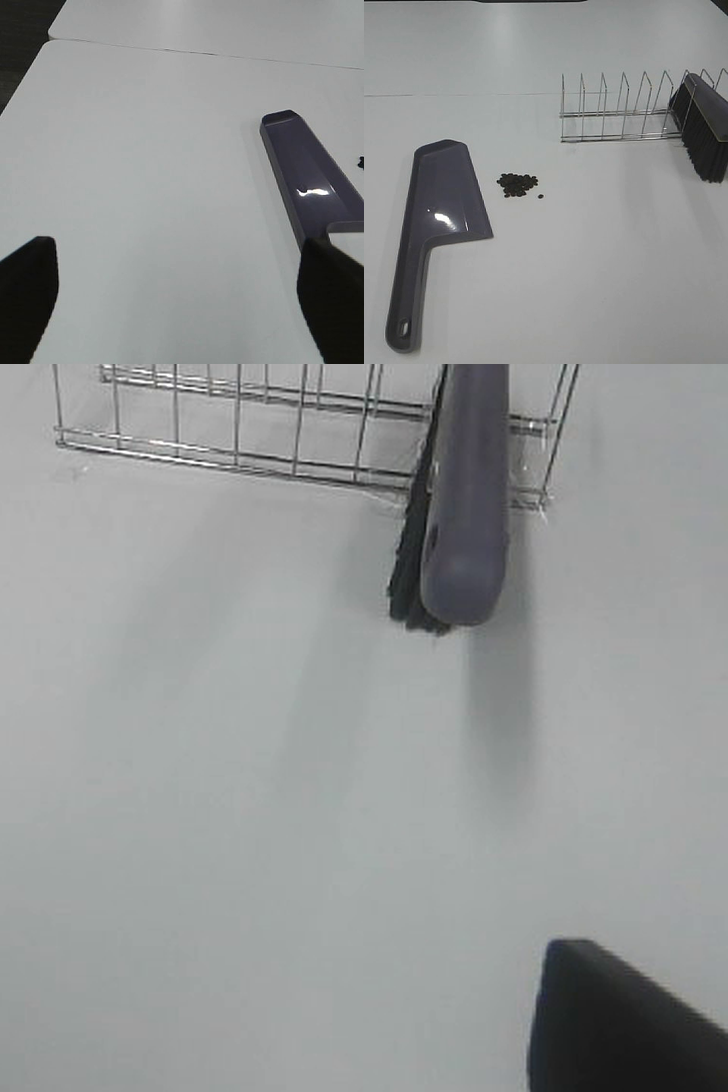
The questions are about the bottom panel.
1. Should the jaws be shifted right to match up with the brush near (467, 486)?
yep
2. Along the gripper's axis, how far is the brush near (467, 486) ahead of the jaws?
approximately 25.0 centimetres
